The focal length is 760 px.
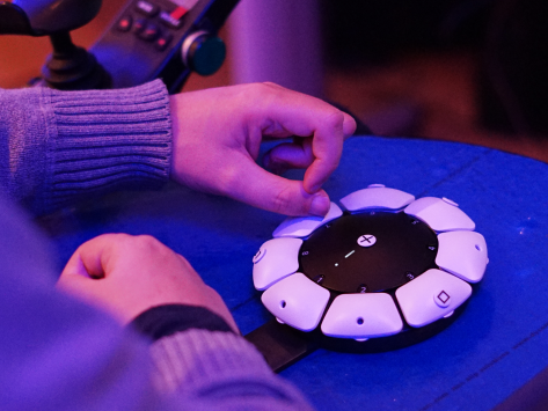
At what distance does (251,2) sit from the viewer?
4.83 feet

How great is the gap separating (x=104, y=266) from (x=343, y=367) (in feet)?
0.59

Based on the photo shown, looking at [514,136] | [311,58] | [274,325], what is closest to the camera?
[274,325]

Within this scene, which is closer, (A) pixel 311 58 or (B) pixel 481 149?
(B) pixel 481 149

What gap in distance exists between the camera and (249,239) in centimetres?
67

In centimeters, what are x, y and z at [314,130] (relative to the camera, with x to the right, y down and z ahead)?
(3, -6, 64)

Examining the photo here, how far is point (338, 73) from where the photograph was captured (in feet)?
7.27

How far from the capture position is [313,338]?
1.77ft

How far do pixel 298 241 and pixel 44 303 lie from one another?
364mm

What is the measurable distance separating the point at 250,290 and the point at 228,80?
163 cm

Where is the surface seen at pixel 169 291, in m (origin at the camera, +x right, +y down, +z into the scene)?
(-0.06, 0.05, 0.47)

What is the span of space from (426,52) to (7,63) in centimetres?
128

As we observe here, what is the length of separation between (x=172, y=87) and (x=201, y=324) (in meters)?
0.44

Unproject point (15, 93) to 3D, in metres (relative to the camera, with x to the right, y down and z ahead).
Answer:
(-0.23, -0.10, 0.68)

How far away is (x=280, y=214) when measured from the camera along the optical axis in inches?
27.0

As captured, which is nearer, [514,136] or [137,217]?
[137,217]

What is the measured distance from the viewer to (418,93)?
2.12m

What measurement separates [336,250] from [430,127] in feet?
4.84

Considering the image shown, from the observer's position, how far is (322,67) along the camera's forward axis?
1576 mm

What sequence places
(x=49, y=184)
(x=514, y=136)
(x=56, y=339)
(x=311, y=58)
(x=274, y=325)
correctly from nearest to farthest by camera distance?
(x=56, y=339), (x=274, y=325), (x=49, y=184), (x=311, y=58), (x=514, y=136)

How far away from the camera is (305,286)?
21.5 inches

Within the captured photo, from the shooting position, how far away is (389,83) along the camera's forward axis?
2161mm
